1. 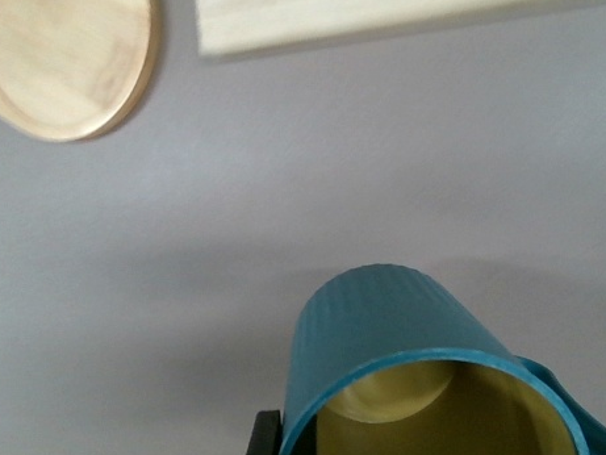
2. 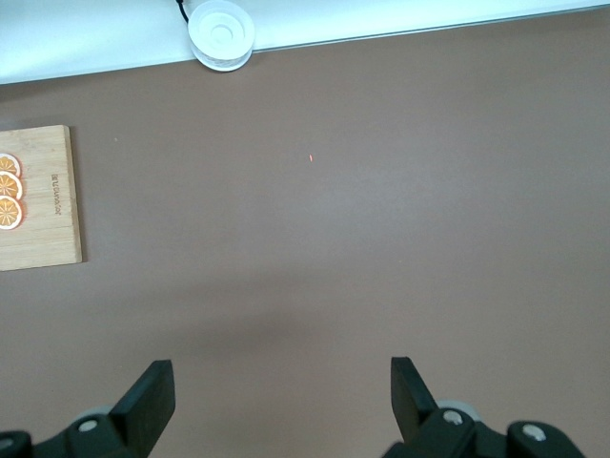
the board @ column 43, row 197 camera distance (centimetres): 62.2
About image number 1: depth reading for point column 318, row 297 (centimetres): 18.6
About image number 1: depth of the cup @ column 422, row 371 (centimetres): 21.2
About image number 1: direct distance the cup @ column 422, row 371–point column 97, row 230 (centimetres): 23.1
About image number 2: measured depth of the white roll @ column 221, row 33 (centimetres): 59.6
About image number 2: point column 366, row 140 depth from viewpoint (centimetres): 62.8
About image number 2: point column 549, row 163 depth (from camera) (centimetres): 61.7
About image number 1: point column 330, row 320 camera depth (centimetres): 15.8
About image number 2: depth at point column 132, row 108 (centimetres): 64.0
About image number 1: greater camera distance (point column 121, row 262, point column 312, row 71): point column 121, row 262
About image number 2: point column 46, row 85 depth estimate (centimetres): 64.5
